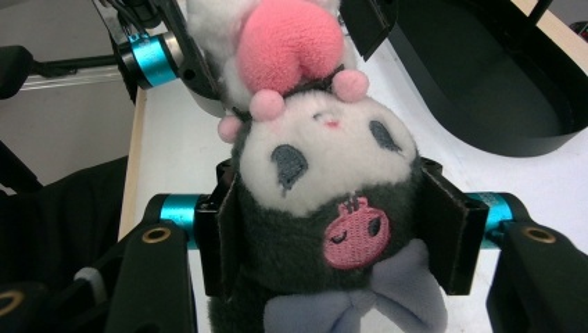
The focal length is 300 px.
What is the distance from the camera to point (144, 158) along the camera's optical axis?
29.3 centimetres

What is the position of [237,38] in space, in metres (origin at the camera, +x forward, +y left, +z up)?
(0.070, 0.013, 0.030)

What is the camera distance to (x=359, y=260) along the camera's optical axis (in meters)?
0.068

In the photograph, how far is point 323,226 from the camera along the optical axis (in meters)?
0.064

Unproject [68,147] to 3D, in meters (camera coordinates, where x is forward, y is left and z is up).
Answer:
(1.150, 0.866, 0.070)

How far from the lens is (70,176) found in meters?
0.442

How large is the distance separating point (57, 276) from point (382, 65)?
46.3cm

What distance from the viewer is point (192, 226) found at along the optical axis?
0.222 feet

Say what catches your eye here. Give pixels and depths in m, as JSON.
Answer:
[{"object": "small pink ears", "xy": [268, 104], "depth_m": 0.065}]

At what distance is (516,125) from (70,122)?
147.1cm

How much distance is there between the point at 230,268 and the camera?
0.228 ft

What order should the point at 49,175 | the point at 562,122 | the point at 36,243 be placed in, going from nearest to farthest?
the point at 562,122 < the point at 36,243 < the point at 49,175

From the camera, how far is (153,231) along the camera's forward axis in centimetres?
6.4

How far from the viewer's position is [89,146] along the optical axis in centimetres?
115.1

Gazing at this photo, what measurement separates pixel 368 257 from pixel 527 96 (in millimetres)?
368

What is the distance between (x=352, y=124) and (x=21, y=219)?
1.566 feet

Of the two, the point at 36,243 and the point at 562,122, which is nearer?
the point at 562,122

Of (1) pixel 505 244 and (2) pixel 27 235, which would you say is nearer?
(1) pixel 505 244
